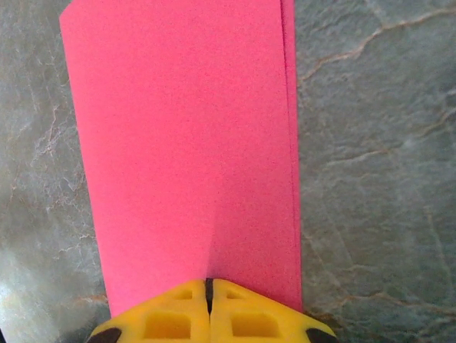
[request] wrist camera: gripper needs up or down to point at the paper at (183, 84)?
[reply] up
[request] How far apart sideways are the gripper tips and the paper, and in what direction?
[reply] left 0.4 in
[request] Tell me the along-axis distance from the gripper's tips to the paper.
[reply] 0.9 in
